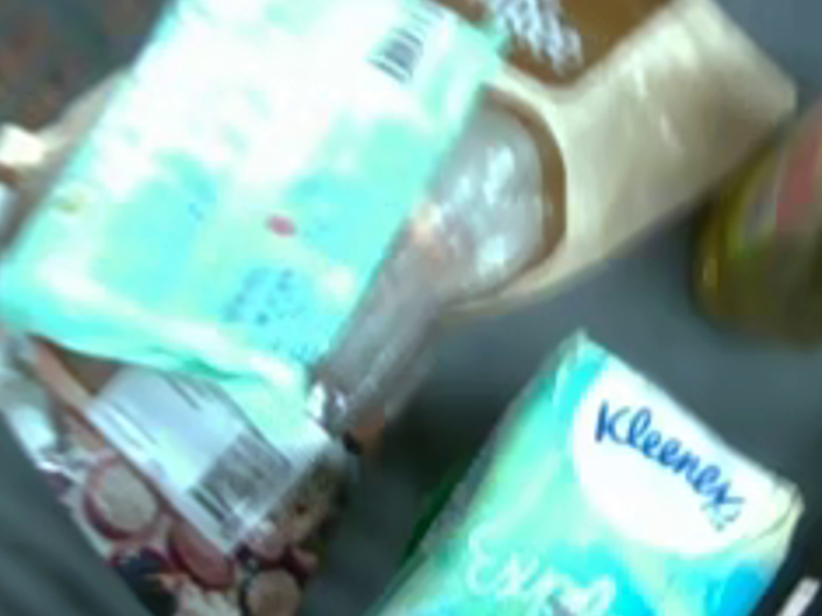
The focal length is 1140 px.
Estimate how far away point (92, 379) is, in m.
0.275
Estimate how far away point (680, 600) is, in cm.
18.9
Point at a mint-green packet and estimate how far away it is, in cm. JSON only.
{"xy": [197, 253], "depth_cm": 25.8}
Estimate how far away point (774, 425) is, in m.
0.310
